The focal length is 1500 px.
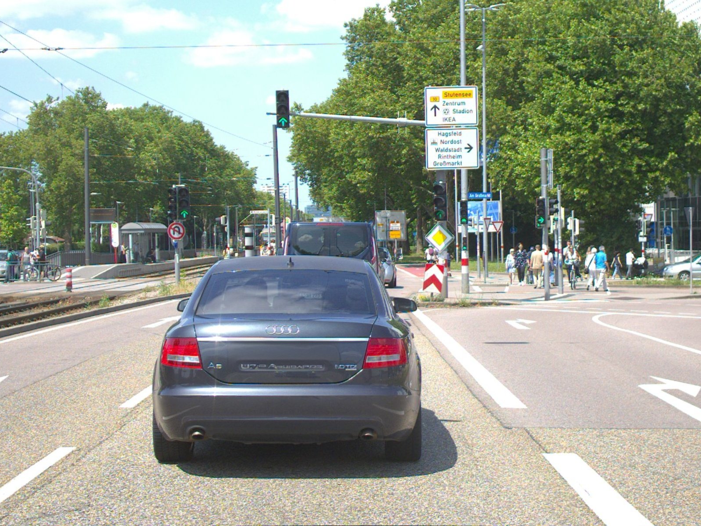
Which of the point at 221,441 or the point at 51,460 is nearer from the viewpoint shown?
the point at 221,441

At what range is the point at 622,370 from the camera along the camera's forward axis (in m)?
18.4

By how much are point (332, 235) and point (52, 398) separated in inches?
611

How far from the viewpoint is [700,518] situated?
27.7 feet

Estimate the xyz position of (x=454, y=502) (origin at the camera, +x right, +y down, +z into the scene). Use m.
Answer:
(0.62, 1.41, 8.90)

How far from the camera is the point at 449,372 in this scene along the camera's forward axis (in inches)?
704

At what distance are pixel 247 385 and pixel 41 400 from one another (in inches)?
233

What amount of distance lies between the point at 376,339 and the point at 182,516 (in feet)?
5.66

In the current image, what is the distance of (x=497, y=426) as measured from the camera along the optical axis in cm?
1261

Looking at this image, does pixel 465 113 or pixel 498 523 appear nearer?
pixel 498 523

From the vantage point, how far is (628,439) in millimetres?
11840

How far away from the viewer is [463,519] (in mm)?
8669

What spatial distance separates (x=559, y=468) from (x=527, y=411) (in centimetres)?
349

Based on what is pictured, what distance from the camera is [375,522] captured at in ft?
27.3

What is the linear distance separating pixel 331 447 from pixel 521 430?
3.32m

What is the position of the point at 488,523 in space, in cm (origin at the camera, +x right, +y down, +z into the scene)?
(75, 141, 818)

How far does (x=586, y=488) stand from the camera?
935cm

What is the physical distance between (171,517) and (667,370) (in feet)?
36.2

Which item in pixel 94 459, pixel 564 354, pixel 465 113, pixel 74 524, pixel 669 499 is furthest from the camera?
pixel 465 113

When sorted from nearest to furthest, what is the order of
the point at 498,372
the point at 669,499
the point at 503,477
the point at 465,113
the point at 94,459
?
the point at 669,499 → the point at 503,477 → the point at 94,459 → the point at 498,372 → the point at 465,113

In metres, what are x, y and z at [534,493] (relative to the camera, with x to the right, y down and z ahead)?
(1.13, 1.40, 9.19)

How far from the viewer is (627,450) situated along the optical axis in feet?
36.9
